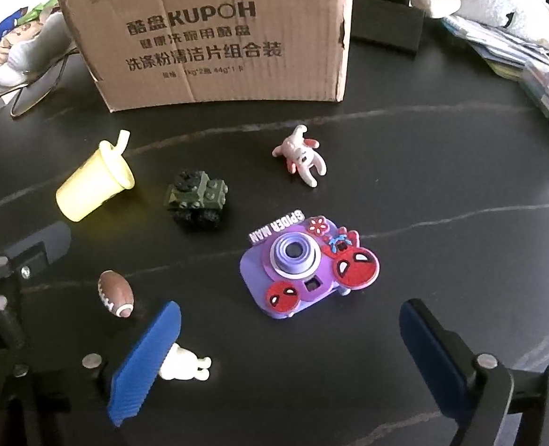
How far does the spot at (472, 289) sit from the spot at (203, 261) (cm)? Number only.
16.0
Which is at a greater distance from the camera, the spot at (413, 12) or the spot at (238, 373)?
spot at (413, 12)
Estimate the distance from the camera to the spot at (203, 261). Report lengths in cm. Number only.
16.6
From the camera's point of view, is the spot at (472, 289) more than 6 centimeters away? True or false?
true
Give me the direct distance from the spot at (413, 12) to the spot at (238, 373). Report lengths in cm. Number only.
40.2
What distance is there between the spot at (459, 78) and the spot at (393, 400) (cm)? Number only.
31.4
Checking: how far is the spot at (459, 78) from my camera right now (cm)? Number only.
24.2
